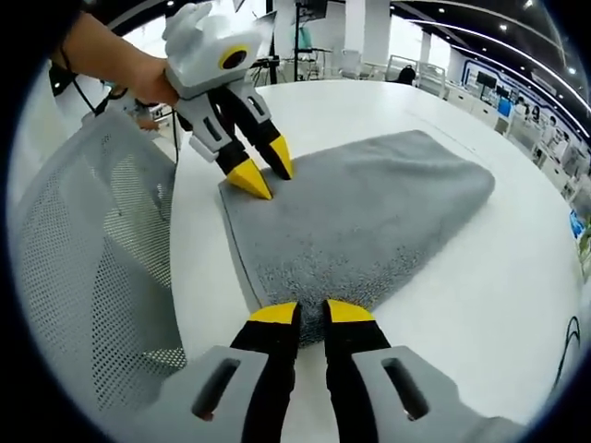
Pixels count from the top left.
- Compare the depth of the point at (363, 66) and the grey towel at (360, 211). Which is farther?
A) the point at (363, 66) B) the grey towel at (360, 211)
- A)
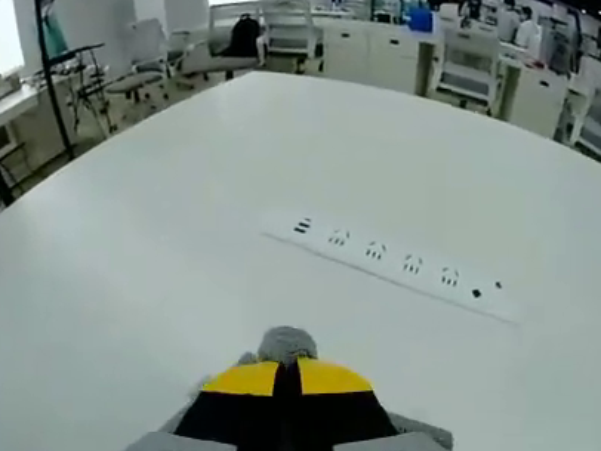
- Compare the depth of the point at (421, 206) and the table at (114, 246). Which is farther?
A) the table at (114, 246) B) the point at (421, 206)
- B)
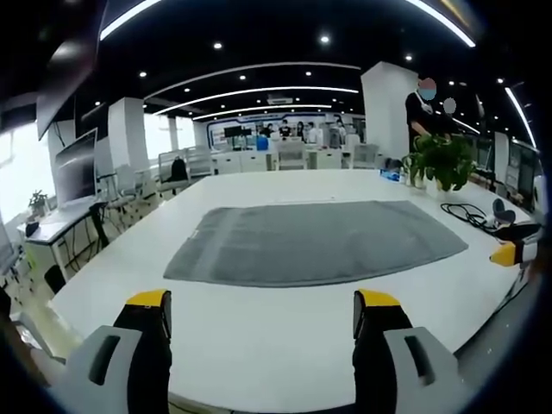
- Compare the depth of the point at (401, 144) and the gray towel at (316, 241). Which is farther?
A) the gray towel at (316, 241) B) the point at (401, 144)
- B)
